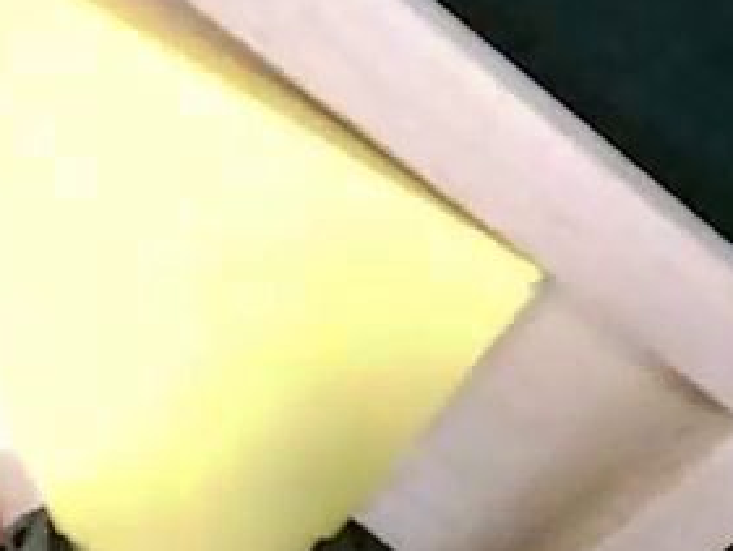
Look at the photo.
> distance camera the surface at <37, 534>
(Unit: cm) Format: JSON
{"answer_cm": 11.4}
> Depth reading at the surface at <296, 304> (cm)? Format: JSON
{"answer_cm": 10.3}
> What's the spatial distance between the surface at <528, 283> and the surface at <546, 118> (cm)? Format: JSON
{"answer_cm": 1.5}
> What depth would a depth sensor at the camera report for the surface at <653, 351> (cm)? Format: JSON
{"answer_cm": 10.8}
